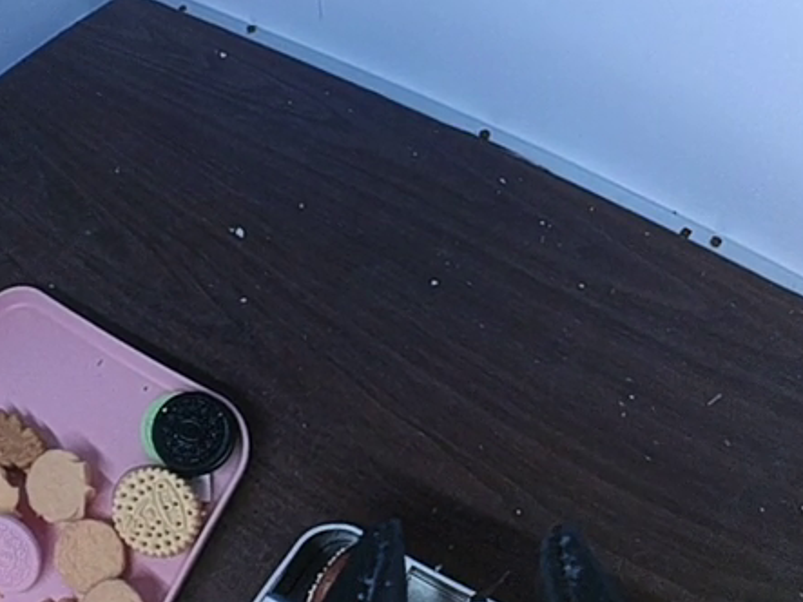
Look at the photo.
Q1. Should someone who says the round golden cookie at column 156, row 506 appears right of the gripper in the wrist camera view be corrected?
A1. yes

Q2. Which of the gripper's sides, left or right, faces away from the round golden cookie from the wrist camera's view?
A2. right

